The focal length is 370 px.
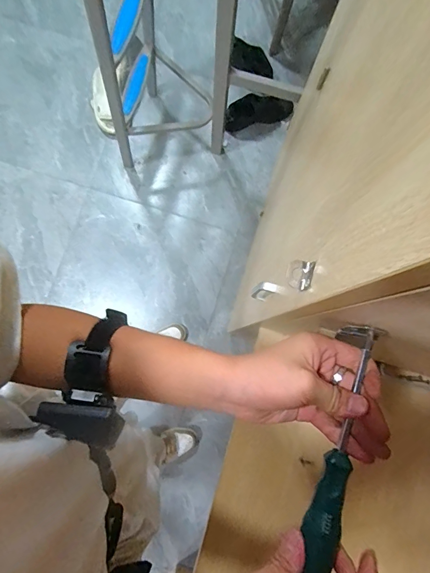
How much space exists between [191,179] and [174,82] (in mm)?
371

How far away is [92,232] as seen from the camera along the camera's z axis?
1406 mm

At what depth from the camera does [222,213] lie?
143.5 cm

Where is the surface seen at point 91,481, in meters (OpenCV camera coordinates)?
(-0.125, 0.197, 0.375)

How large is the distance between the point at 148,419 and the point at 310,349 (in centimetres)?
109.6

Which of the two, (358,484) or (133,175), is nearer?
(358,484)

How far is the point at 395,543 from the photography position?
59.4cm

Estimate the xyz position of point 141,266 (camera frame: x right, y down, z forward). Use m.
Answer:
(-0.265, -0.070, 1.337)

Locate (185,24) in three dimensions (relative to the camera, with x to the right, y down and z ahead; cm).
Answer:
(-12.1, -108.1, 153.3)

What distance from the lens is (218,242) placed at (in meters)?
1.40

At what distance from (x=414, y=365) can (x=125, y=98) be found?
1144mm

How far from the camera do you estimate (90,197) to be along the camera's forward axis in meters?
1.42

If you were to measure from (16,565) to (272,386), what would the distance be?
0.19 m

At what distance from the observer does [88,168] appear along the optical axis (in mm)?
1465

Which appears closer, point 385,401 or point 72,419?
point 72,419

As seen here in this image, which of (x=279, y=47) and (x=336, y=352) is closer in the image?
(x=336, y=352)

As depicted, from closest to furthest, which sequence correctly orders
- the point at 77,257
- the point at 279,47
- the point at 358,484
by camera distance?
1. the point at 358,484
2. the point at 77,257
3. the point at 279,47

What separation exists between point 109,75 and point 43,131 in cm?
61.5

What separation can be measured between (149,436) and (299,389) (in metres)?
1.02

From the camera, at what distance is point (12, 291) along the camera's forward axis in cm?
31.6

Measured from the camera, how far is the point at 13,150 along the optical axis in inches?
59.35

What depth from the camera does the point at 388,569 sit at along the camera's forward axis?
587 mm

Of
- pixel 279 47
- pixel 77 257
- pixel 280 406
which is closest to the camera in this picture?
pixel 280 406
